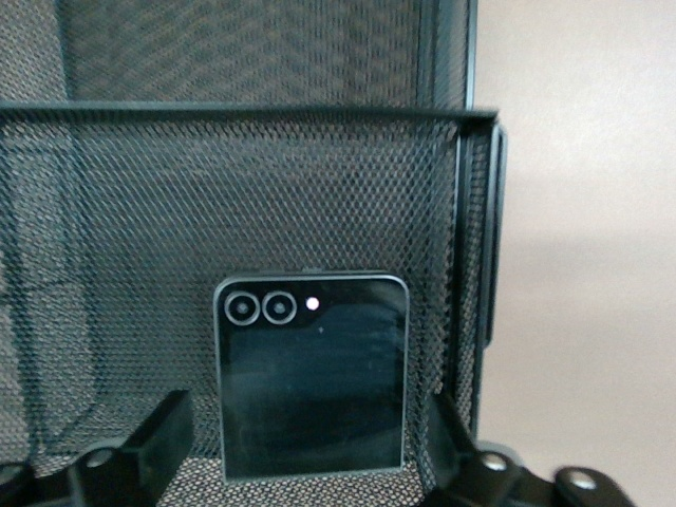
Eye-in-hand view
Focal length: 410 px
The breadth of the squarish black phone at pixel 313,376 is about 3 in.
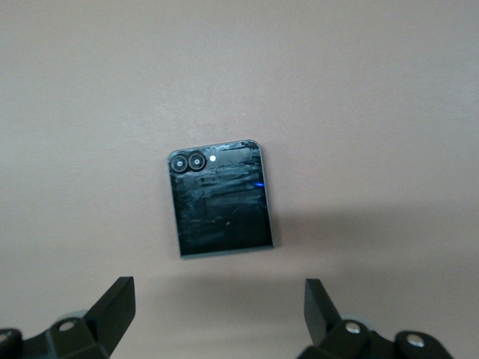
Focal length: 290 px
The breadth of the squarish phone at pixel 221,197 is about 3 in.
